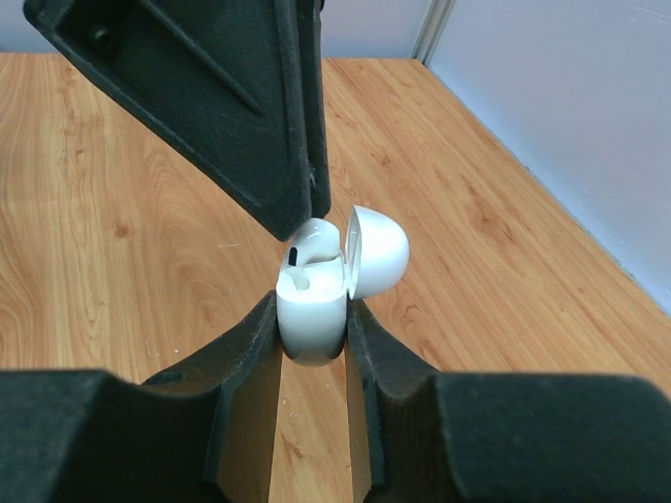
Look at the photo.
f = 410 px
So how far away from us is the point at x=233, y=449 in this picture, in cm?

6.9

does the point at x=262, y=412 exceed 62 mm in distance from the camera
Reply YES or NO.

YES

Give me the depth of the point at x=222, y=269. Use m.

0.402

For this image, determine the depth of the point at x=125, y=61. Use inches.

4.2

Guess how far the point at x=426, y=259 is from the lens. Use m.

0.476

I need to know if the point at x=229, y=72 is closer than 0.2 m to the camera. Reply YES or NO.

YES

